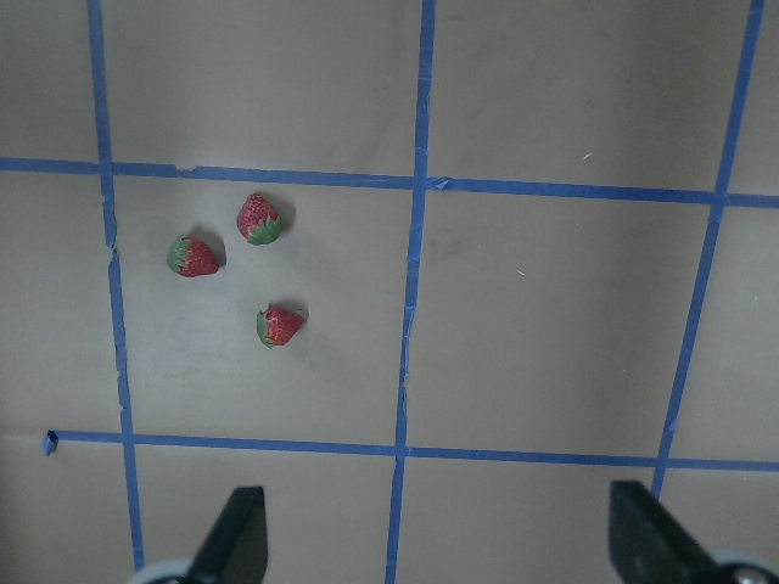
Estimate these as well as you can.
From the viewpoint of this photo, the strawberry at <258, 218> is 42.0 centimeters away.
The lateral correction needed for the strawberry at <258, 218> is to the left.
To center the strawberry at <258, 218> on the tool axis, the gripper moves 11.3 centimeters left and 8.6 centimeters up.
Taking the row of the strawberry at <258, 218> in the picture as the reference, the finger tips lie below it.
